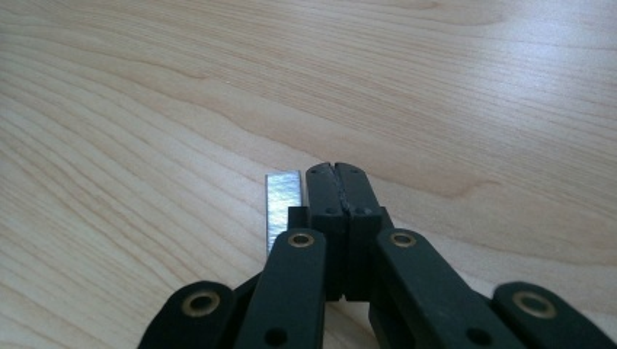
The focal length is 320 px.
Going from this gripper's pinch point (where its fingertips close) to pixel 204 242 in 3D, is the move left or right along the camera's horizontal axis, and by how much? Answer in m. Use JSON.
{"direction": "left", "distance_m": 0.046}

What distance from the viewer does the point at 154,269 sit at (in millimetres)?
110

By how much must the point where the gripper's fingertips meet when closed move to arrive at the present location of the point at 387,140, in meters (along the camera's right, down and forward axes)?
(0.023, -0.020, 0.014)

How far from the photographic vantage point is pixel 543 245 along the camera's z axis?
0.326ft

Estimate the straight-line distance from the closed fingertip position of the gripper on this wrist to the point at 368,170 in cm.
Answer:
1.8

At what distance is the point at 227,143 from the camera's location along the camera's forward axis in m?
0.135

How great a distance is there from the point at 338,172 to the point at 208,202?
55 mm

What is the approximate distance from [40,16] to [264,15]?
6.16 inches

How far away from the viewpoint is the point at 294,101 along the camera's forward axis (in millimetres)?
143

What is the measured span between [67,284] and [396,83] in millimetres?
151

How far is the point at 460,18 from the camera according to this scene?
15.9cm

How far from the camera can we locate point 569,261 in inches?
3.78

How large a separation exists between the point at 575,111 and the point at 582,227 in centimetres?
5.0

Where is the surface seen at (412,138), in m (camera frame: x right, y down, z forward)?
(0.041, -0.014, 0.125)

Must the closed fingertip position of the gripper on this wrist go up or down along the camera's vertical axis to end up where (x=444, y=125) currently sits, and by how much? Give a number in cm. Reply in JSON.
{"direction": "up", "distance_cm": 2.6}

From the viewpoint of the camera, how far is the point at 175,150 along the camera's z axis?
0.136 metres

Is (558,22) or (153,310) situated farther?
(558,22)

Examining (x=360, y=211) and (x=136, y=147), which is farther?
(x=136, y=147)

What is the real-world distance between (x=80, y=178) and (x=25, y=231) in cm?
2.8

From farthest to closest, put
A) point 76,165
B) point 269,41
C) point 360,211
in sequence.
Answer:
point 269,41
point 76,165
point 360,211

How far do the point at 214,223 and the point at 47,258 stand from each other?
6.4cm

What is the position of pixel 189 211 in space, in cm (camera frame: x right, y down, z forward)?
(-4.5, 1.4, 12.0)

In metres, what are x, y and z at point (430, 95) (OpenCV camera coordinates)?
(0.053, -0.034, 0.136)

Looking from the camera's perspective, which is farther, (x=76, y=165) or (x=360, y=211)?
(x=76, y=165)

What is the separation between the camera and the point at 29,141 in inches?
5.91

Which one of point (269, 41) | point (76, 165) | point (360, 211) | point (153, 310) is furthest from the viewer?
point (269, 41)

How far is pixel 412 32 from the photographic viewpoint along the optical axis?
158 mm
